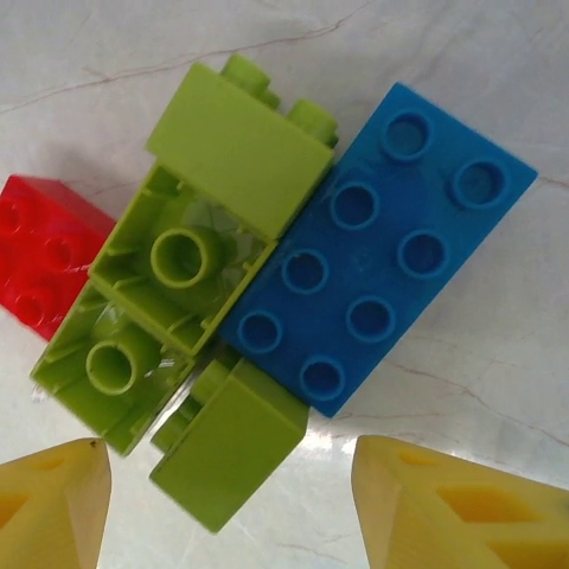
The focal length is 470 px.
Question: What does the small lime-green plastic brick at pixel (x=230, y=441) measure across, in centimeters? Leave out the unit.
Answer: 2.4

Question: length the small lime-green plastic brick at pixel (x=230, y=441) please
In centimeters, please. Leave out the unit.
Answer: 3.4

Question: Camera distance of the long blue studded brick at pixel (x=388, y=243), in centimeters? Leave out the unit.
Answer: 9.2

